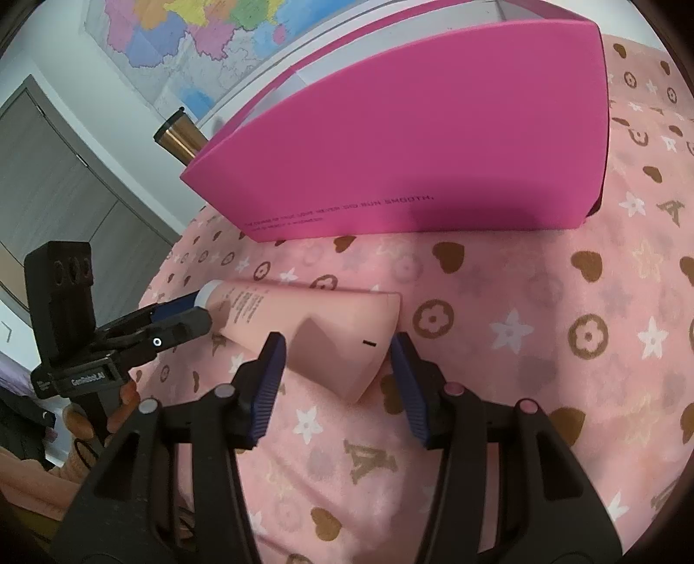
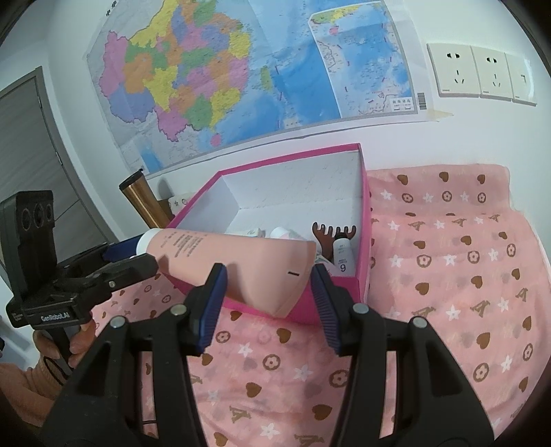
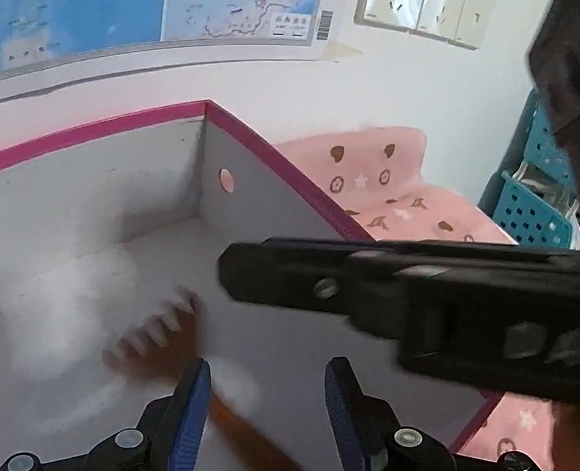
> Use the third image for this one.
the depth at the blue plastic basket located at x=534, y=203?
704 mm
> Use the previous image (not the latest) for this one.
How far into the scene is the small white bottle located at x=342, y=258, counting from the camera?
245 mm
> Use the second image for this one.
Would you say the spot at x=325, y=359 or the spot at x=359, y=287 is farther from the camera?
the spot at x=325, y=359
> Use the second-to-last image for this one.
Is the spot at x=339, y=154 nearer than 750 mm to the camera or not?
yes
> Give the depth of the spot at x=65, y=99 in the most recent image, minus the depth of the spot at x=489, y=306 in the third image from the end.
91 mm
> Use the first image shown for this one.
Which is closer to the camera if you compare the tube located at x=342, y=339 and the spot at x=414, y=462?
the spot at x=414, y=462
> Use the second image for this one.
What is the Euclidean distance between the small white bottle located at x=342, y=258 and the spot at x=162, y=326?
224 mm
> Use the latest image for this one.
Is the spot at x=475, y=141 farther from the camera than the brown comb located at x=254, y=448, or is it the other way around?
the spot at x=475, y=141
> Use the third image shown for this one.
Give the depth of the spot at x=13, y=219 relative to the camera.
188 mm
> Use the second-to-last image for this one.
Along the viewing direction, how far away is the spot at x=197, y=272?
140 mm
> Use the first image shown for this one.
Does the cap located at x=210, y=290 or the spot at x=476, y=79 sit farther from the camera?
the cap located at x=210, y=290
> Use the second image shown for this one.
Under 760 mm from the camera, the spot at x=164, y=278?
yes
